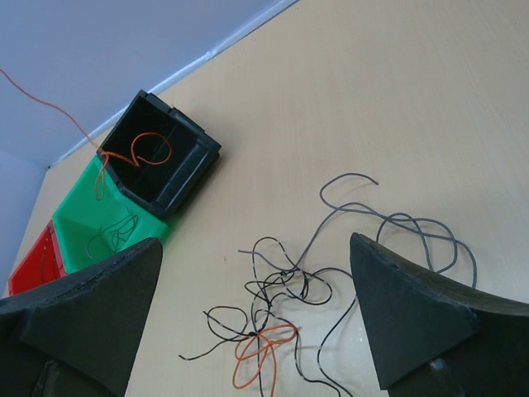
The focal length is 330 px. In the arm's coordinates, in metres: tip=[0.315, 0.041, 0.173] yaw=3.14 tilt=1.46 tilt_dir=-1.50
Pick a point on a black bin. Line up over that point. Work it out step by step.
Black bin: at (145, 181)
Spot straight below the gripper: (372, 309)
Offset right in the picture ≈ -0.311 m
Offset up in the picture ≈ 0.241 m
Picture right, in the arm's axes = (cos(yaw), sin(yaw)) = (cos(3.14), sin(3.14)) = (-1.000, 0.002)
Picture up, in the arm's axes = (-sin(yaw), cos(yaw)) = (-0.002, -1.000)
Move = offset right · picture right + offset up · picture up = -0.311 · (-1.000, 0.002) + 0.241 · (-0.002, -1.000) = (0.311, -0.242) m
Goal = tip + move = (0.315, 0.041) + (0.311, -0.242) = (0.626, -0.201) m
Length of the move = √(0.311² + (-0.242)²) = 0.394 m
Lined up to begin with (within 0.02 m)? 0.394 ≥ 0.02, so no
